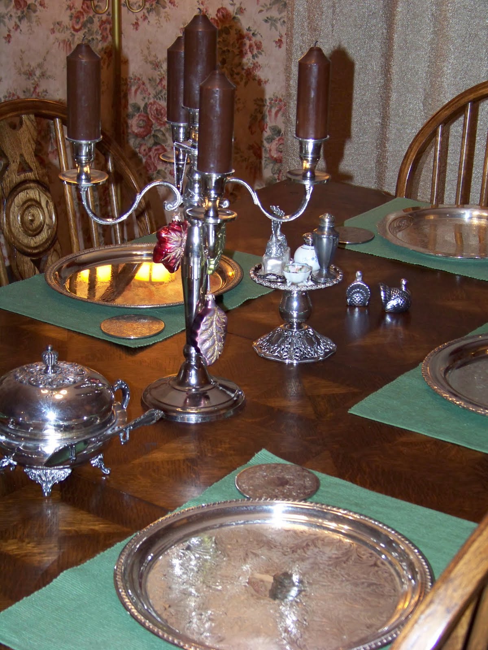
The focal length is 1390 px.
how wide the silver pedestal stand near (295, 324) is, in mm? Approx. 111 mm
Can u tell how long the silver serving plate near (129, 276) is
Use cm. Approx. 30.9 cm
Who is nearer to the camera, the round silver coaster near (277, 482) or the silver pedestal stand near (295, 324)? The round silver coaster
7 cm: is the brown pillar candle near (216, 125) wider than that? No
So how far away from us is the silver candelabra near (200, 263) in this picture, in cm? Approx. 168.7 cm
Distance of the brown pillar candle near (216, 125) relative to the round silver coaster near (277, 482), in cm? Approx. 41.0 cm
